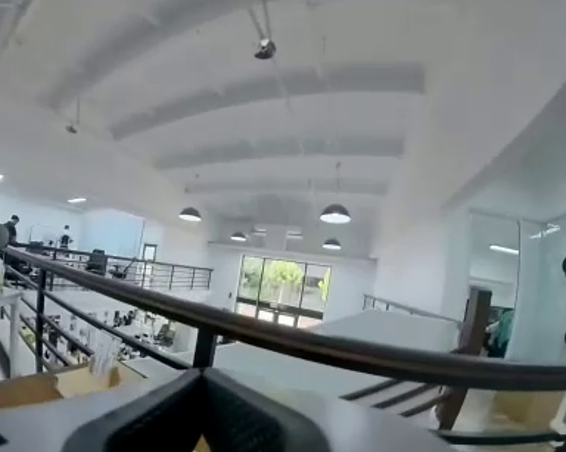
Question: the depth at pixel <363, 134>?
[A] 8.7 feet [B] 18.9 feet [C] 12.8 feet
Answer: [C] 12.8 feet

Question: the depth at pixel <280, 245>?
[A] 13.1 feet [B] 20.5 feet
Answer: [B] 20.5 feet

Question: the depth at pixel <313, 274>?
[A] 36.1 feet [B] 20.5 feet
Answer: [B] 20.5 feet

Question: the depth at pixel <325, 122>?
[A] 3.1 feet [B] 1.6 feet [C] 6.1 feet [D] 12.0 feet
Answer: [D] 12.0 feet

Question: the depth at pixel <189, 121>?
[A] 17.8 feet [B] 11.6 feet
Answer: [B] 11.6 feet

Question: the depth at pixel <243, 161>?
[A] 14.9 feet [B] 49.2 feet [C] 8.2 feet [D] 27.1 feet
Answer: [A] 14.9 feet

